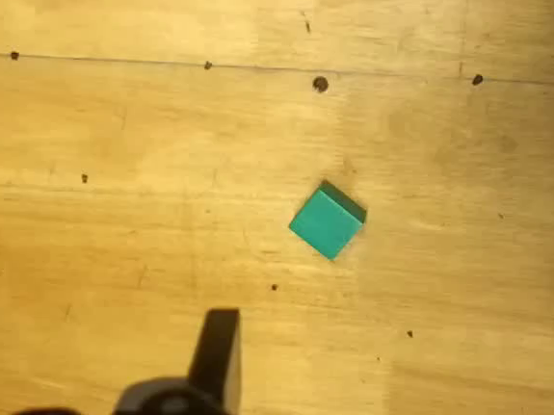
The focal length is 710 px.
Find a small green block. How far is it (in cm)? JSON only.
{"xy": [329, 220], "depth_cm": 42.2}
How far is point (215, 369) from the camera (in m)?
0.128
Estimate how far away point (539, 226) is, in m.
0.419
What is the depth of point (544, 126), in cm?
40.0
